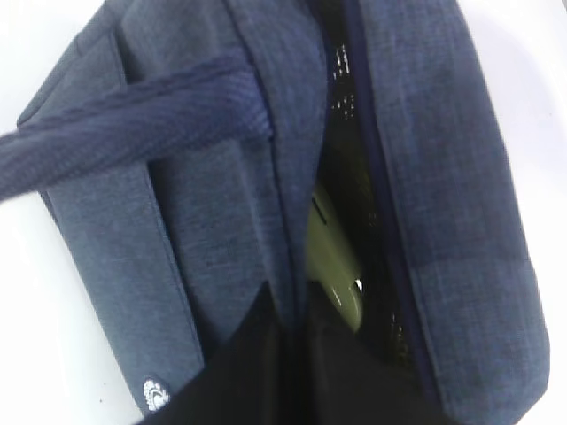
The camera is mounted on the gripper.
What distance is the spot at <97, 372> from the camera at?
A: 11.1 centimeters
B: 22.8 centimeters
C: 95.1 centimeters
D: 46.5 centimeters
=> B
i need the depth for the spot at <322, 371>
A: 3.6 centimeters
B: 34.4 centimeters
C: 16.1 centimeters
D: 7.6 centimeters
=> D
Which is closer: the spot at <314, 316>, the spot at <24, 241>?
A: the spot at <24, 241>
B: the spot at <314, 316>
=> B
